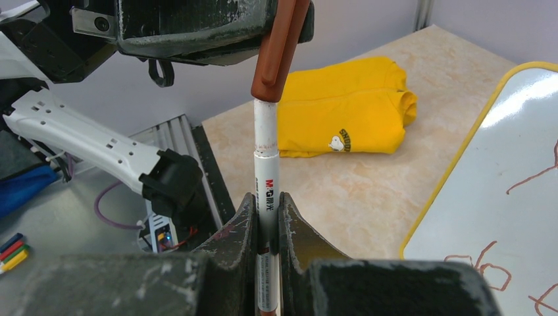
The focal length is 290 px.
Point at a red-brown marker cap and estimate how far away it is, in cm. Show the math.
Location: (279, 42)
Edge pixels: (261, 42), (293, 52)
Size in the image = sqrt((293 - 261)^2 + (52 - 42)^2) = 34 px
True size ≈ 1.1 cm
Depth = focal length * true size / size in the image = 290 * 1.1 / 34 = 9.4 cm
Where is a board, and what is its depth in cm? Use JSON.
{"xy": [485, 226], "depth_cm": 31.6}
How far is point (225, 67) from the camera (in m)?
0.694
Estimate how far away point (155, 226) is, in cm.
52.6
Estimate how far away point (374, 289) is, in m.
0.032
